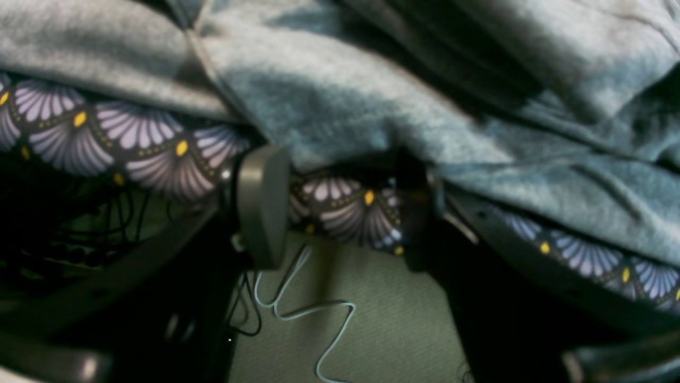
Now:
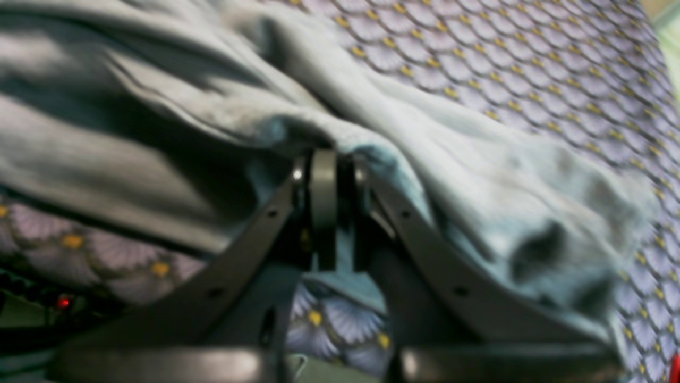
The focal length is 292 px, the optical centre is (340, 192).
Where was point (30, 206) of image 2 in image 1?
[25, 84]
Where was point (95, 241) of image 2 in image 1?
[100, 116]
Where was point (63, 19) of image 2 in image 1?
out of view
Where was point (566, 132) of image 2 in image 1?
out of view
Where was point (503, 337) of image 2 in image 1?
on the gripper
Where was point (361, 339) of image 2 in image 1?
hidden
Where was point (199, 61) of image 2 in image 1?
out of view
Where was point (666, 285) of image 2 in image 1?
out of view
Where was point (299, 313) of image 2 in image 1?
[349, 190]
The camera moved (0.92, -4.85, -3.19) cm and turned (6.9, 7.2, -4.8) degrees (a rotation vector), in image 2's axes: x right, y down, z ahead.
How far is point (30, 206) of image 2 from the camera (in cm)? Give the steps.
Same point in image 1: (25, 84)
Lens distortion: too large to triangulate
Estimated depth ≈ 13.6 cm
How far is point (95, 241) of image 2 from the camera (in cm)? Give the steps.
Same point in image 1: (100, 116)
Lens distortion: small
With the camera's turn undone = (100, 116) rotated by (-6.9, -7.2, 4.8) degrees = (47, 123)
Disparity in y = 123 - 241 = -118 px
Pixels from centre = 123 - 192 = -69 px
Depth = (focal length · move down - pixels from centre · move ahead) / disparity = (292 · (-4.85) - (-69) · (-3.19)) / (-118) = (-1416.2 - 220.11) / (-118) = -1636.31 / (-118) = 13.9 cm
